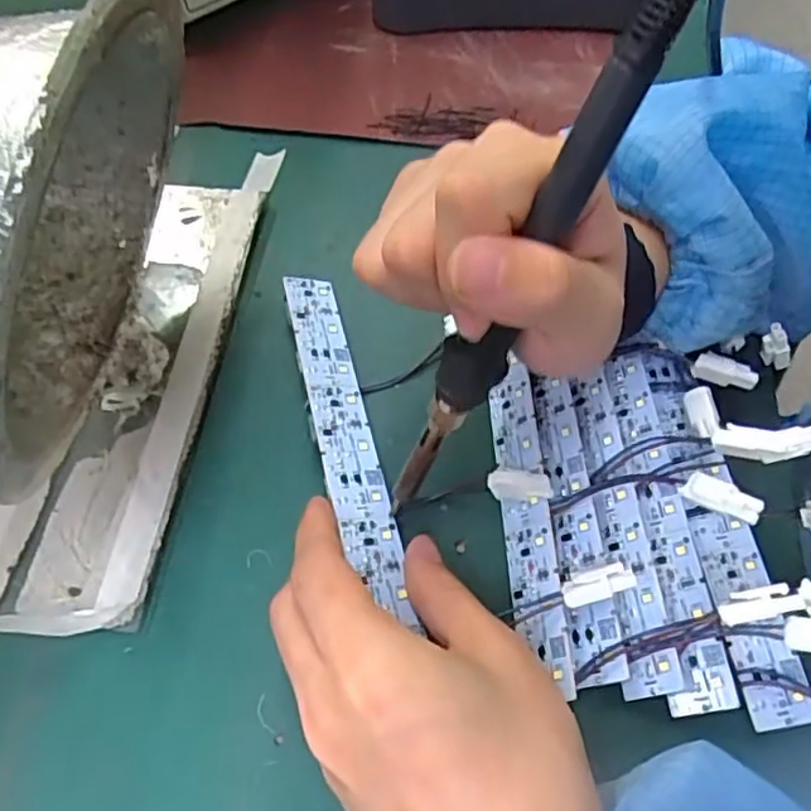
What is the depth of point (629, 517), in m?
0.28
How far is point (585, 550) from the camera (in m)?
0.28
